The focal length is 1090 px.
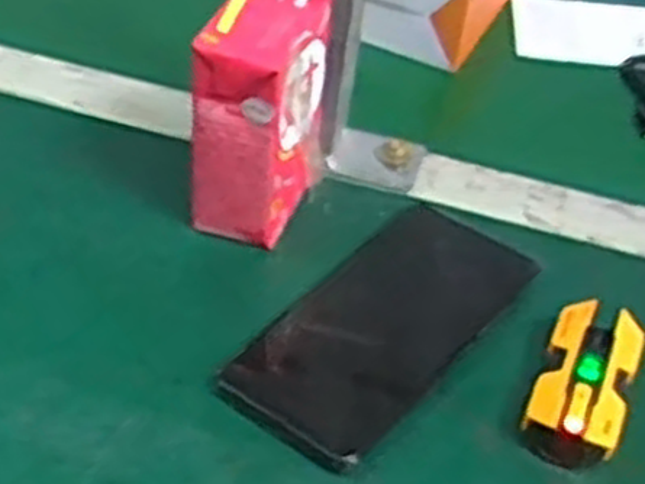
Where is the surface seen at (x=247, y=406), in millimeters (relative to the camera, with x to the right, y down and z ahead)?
(-32, 69, 458)

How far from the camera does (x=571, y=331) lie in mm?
482

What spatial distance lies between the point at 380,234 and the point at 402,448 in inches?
4.83

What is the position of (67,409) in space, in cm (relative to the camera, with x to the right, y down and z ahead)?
(-10.9, 7.2, 46.6)

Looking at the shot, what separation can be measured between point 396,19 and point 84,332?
0.931ft

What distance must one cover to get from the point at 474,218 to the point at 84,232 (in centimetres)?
19.7

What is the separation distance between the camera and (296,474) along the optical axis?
0.439 metres

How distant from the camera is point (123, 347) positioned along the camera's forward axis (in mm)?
500

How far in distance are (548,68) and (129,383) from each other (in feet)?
1.169

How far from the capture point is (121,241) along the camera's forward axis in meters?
0.548

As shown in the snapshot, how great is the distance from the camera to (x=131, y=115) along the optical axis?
1.970 feet

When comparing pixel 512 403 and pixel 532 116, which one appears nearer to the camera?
pixel 512 403

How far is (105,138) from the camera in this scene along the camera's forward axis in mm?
591

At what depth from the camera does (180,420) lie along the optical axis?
463 mm

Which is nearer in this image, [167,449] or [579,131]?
[167,449]

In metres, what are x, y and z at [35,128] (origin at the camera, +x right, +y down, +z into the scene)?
(-0.154, -0.061, 0.593)

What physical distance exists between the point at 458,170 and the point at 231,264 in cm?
13.6

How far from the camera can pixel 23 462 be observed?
0.440m

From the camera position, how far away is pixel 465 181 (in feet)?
1.910

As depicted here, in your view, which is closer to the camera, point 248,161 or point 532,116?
point 248,161

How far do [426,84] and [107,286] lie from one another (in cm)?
26.3

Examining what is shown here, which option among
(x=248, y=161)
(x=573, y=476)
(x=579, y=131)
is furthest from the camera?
(x=579, y=131)

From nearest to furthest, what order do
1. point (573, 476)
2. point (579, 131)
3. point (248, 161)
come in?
point (573, 476)
point (248, 161)
point (579, 131)
